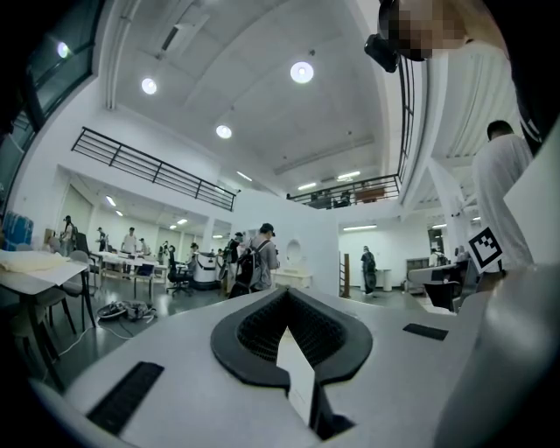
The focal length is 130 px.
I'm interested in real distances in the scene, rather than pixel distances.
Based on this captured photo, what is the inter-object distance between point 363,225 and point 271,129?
15.406 ft

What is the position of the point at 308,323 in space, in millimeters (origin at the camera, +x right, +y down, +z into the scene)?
(16, 68, 76)

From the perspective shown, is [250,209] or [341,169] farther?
[341,169]

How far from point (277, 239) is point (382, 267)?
3.586 meters

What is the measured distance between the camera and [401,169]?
3.018 m

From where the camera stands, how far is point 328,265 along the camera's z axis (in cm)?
259.9

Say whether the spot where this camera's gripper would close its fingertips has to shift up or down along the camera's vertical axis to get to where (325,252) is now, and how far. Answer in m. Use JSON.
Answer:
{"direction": "down", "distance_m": 0.563}

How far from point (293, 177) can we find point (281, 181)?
0.714m

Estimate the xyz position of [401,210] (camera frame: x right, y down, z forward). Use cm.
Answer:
(343.8, -38.7, 313.3)

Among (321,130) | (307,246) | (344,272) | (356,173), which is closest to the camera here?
(307,246)

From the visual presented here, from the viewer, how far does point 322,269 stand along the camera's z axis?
8.631 feet

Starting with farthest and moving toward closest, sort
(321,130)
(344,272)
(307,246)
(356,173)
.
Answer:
(356,173)
(321,130)
(344,272)
(307,246)

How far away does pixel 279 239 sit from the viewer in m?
3.320

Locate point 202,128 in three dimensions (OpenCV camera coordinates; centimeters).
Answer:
(-286.2, -335.9, 361.4)

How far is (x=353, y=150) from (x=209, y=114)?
545.3cm

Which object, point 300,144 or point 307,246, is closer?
point 307,246

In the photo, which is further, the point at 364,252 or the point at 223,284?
the point at 364,252

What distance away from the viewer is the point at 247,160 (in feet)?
17.494

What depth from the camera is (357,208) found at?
12.484 ft

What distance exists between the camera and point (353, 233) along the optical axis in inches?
173.87

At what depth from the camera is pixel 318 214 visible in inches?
119.74

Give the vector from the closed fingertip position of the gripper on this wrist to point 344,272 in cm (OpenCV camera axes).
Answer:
(169.8, 133.9, 332.9)

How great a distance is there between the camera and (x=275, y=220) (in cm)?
355.9

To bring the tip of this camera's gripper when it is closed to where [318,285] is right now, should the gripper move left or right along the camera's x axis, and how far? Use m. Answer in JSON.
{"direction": "right", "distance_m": 0.714}

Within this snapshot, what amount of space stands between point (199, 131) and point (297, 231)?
15.770 ft

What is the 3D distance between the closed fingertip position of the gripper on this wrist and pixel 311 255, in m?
2.856

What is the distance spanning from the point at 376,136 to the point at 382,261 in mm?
4472
